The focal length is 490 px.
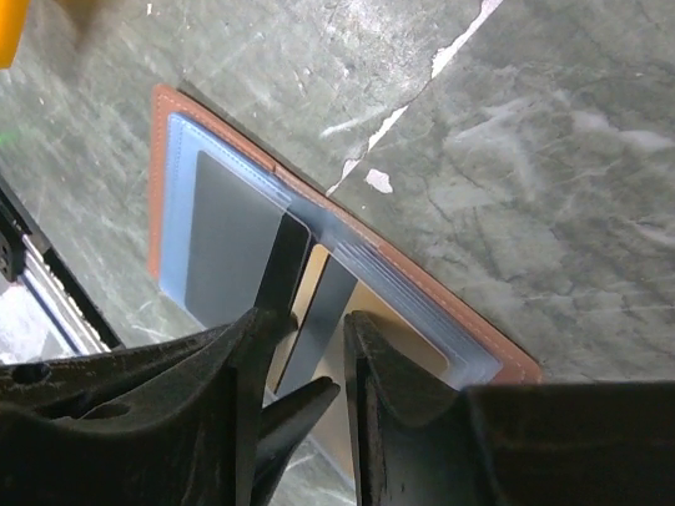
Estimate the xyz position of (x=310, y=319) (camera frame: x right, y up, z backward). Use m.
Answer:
(-0.010, -0.024, -0.178)

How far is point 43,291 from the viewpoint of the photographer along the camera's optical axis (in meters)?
0.392

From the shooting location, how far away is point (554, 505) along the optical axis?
29 millimetres

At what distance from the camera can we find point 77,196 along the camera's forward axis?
274 mm

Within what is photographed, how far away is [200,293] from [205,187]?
0.058 metres

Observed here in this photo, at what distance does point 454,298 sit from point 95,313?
11.69 inches

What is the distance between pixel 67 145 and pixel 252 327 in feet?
0.628

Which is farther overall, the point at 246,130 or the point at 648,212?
the point at 246,130

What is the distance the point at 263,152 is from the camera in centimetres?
16.5

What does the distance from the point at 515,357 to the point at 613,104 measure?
0.228 ft

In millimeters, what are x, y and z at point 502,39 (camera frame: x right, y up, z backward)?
(35, 46, -106)

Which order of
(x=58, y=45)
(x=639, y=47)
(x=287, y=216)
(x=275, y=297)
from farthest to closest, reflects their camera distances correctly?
(x=58, y=45)
(x=275, y=297)
(x=287, y=216)
(x=639, y=47)

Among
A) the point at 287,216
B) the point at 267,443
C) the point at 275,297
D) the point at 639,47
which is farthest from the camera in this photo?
the point at 275,297

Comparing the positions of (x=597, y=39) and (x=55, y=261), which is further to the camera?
(x=55, y=261)

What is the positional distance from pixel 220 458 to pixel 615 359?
3.82 inches

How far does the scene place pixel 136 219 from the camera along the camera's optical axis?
0.242 meters

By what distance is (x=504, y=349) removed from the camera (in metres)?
0.137

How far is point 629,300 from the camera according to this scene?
0.370 feet

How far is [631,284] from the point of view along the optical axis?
0.365ft

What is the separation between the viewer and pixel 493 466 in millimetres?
31

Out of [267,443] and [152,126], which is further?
[152,126]

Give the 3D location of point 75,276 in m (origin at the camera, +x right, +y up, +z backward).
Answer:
(-0.185, -0.016, -0.340)

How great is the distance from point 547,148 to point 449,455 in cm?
8.9
